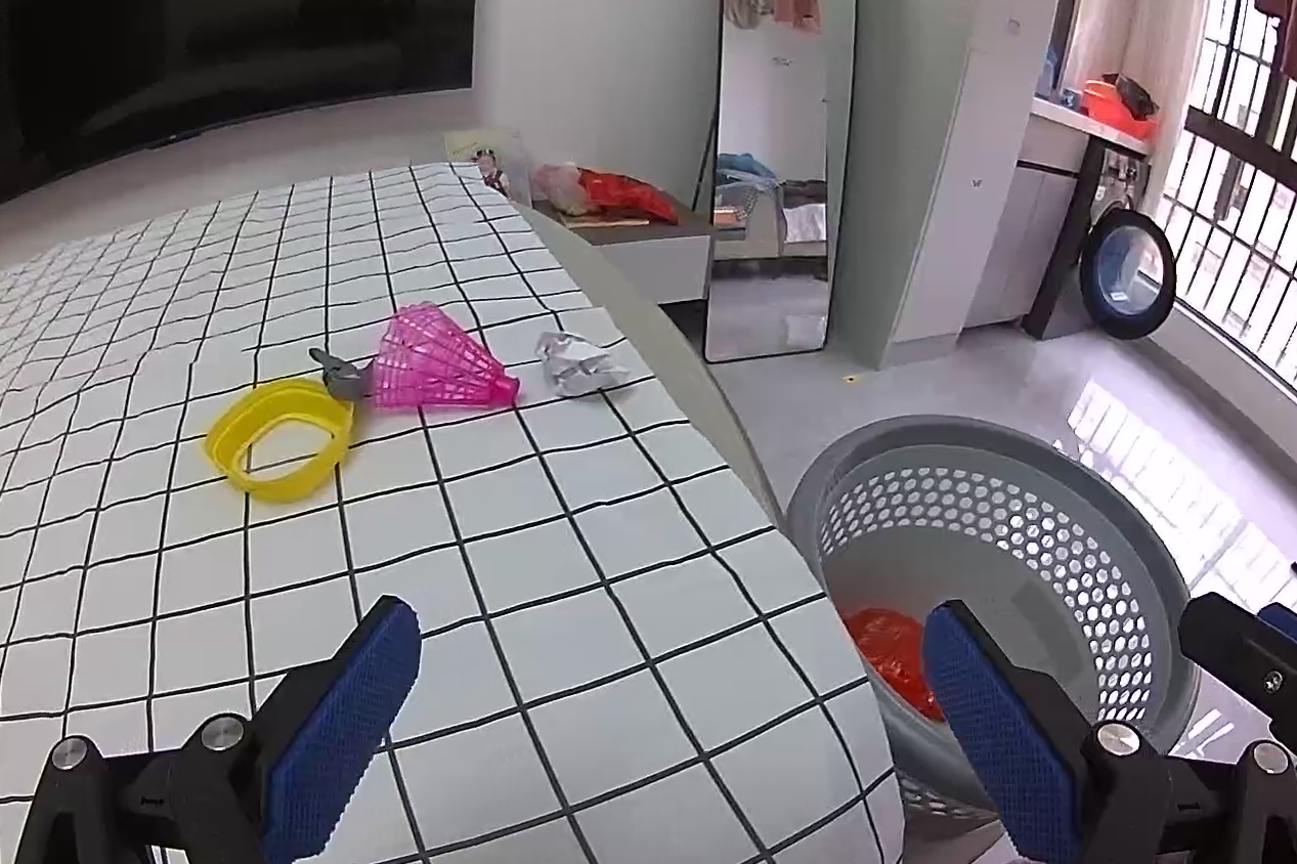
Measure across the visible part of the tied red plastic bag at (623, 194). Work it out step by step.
Real size: about 22.9 cm
Edge pixels: (582, 185), (674, 205)
Size in the image = sqrt((674 - 582)^2 + (205 - 185)^2) = 94 px
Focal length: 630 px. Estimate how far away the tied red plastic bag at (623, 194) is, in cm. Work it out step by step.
Distance from the camera = focal length * real size / size in the image = 630 * 22.9 / 94 = 153.5 cm
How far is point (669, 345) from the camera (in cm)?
37.6
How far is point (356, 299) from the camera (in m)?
0.38
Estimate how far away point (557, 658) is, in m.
0.20
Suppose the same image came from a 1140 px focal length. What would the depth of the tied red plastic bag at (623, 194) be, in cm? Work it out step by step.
Distance from the camera = focal length * real size / size in the image = 1140 * 22.9 / 94 = 277.7 cm
